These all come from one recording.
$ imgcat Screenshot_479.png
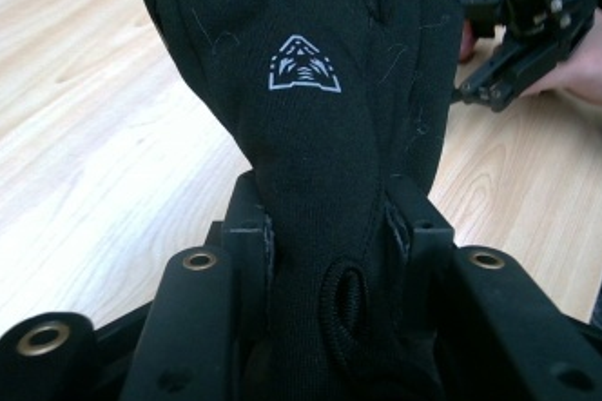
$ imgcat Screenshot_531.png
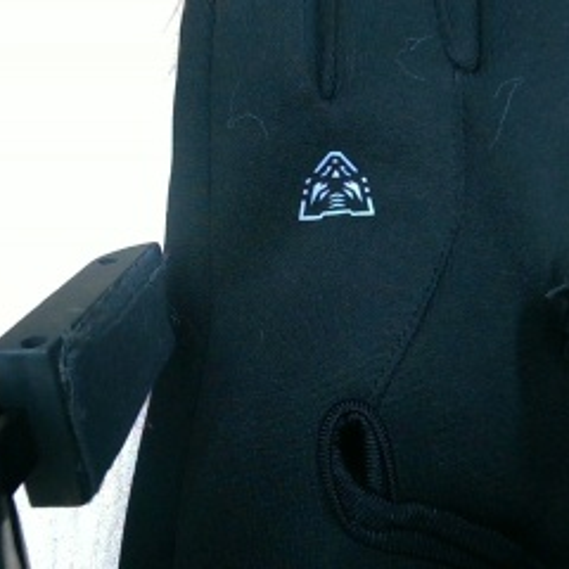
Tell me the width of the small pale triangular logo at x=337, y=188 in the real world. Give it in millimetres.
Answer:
13 millimetres.
